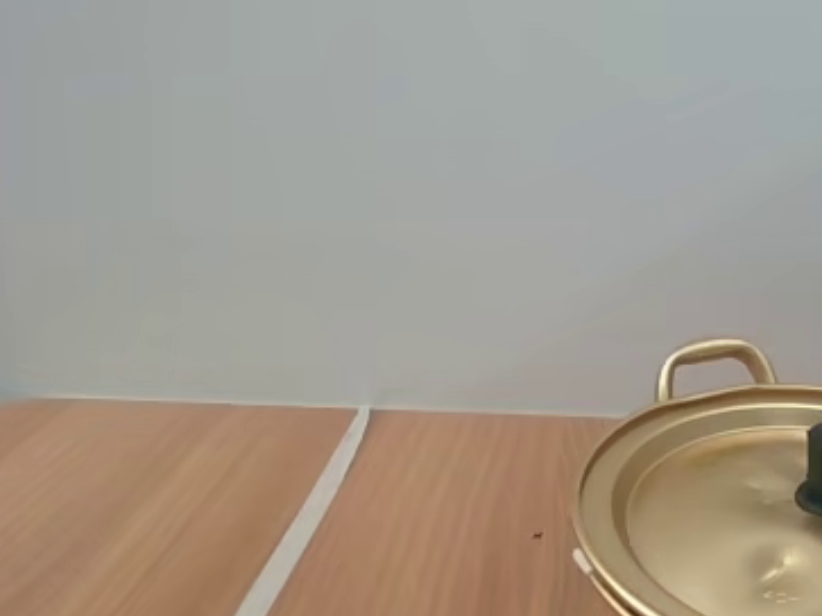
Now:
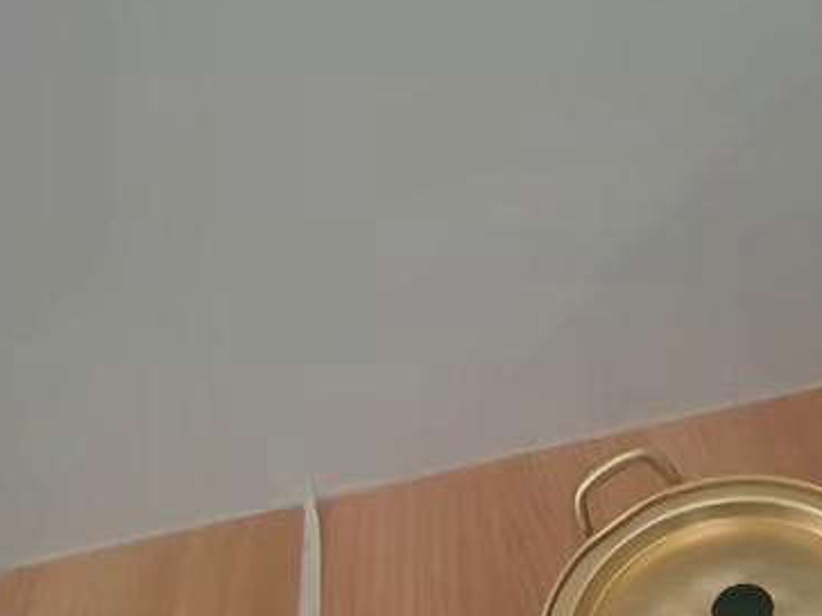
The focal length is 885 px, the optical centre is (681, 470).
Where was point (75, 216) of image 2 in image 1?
[271, 3]
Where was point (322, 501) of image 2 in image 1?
[378, 409]
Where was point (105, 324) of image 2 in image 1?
[249, 130]
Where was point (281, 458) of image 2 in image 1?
[356, 345]
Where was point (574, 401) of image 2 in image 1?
hidden
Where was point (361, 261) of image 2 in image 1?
[510, 132]
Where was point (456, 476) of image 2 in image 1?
[522, 420]
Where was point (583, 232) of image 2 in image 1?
[729, 162]
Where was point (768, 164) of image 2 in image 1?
out of view
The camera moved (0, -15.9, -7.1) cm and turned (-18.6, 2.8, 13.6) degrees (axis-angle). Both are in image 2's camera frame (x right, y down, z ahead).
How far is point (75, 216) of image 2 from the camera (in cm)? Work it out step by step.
Same point in image 1: (271, 3)
Lens distortion: too large to triangulate
Depth by eye: about 36.8 cm
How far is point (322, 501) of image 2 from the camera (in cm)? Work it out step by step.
Same point in image 1: (378, 409)
Lens distortion: small
Without the rotation = (378, 409) rotated by (18.6, -2.8, -13.6) degrees = (265, 190)
Shift in y = 190 - 501 = -311 px
Pixels from centre = 190 - 470 = -280 px
Depth = (focal length * move down - pixels from centre * move ahead) / shift = (885 * (-15.9) - (-280) * (-7.1)) / (-311) = (-14071.5 - 1988) / (-311) = -16059.5 / (-311) = 51.6 cm
